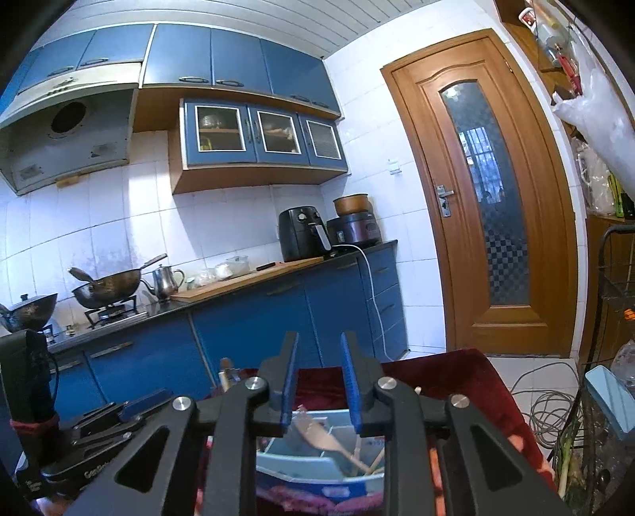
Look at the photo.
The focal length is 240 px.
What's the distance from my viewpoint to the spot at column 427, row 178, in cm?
120.7cm
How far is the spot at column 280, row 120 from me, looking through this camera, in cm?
118.0cm
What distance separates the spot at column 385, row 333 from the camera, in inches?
54.2in
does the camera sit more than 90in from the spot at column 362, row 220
nope
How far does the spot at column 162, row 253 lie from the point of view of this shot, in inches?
40.3in
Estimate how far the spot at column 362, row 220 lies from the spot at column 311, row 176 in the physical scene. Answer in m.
0.462m
